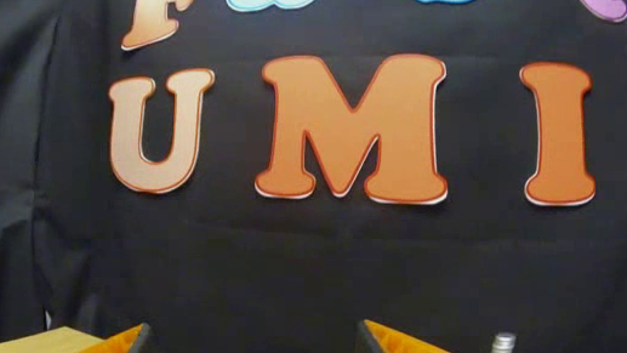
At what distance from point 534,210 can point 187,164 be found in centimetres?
74.5

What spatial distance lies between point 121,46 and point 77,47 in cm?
19.5

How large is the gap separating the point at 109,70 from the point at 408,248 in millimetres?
939

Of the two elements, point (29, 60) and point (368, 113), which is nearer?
point (368, 113)

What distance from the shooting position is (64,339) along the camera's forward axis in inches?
25.18

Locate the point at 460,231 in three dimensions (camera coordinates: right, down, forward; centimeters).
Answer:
(27.9, 11.7, 71.1)

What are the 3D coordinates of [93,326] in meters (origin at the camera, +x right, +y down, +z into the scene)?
(-0.613, 0.508, 0.943)

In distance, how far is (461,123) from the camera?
73.1 cm

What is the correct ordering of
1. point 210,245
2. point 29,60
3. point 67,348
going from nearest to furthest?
point 67,348 → point 210,245 → point 29,60

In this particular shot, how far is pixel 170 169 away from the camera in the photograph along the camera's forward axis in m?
0.883

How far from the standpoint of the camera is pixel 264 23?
86.4 centimetres

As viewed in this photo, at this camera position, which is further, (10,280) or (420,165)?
(10,280)

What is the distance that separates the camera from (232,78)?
0.866 m

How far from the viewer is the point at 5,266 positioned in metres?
0.833

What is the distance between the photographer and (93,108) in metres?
0.993

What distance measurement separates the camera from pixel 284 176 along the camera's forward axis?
2.635ft

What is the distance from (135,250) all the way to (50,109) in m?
0.581
